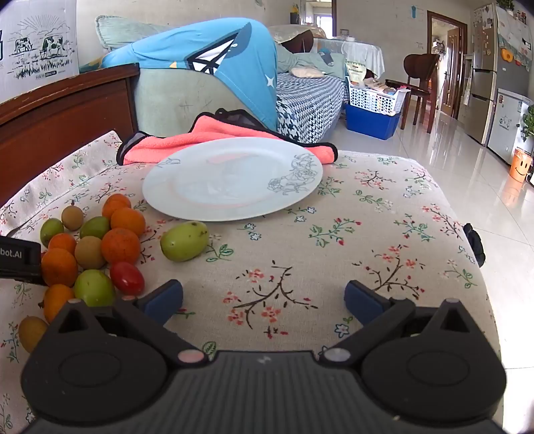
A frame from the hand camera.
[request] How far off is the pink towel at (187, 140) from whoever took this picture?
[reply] 35.2 cm
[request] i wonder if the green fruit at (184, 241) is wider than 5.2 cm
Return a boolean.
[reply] false
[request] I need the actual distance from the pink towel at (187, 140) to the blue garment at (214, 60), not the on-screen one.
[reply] 16.0 cm
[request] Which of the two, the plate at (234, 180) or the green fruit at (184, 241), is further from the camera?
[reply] the plate
